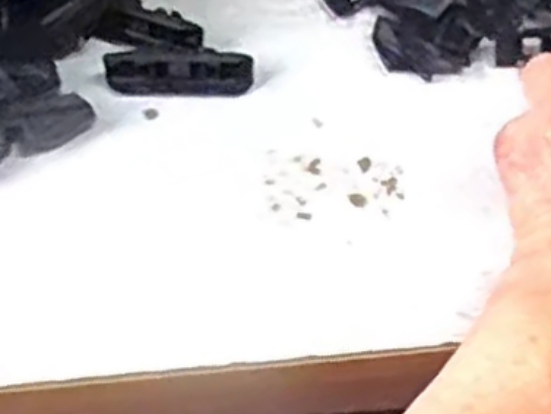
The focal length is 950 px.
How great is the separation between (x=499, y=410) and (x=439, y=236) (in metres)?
0.11

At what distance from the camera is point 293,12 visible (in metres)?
0.50

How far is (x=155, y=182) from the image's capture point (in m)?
0.46

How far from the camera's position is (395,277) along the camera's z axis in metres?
0.42

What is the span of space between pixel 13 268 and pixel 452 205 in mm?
205

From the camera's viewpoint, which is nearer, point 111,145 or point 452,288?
point 452,288

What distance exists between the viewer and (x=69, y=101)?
45.7 centimetres

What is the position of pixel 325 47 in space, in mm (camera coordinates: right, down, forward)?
(25, -82, 492)

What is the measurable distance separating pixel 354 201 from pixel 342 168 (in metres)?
0.02

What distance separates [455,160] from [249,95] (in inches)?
4.20

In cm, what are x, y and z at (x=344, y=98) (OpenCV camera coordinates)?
(3.4, -5.3, 47.3)

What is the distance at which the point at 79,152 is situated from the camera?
0.47 meters

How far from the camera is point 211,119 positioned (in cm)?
46.9

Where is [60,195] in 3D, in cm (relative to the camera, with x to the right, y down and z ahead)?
(-10.4, -0.6, 46.0)

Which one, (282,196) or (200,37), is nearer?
(282,196)

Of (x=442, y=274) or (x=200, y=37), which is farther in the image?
(x=200, y=37)

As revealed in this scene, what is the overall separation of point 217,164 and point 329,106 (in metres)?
0.06

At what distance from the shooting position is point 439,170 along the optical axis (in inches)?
17.48

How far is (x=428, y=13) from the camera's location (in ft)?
1.55

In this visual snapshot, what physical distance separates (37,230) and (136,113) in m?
0.08

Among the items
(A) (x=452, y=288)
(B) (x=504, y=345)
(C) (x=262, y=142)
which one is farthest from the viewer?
(C) (x=262, y=142)

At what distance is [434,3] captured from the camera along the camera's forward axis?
0.48 m

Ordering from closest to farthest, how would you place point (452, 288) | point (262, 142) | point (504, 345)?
1. point (504, 345)
2. point (452, 288)
3. point (262, 142)
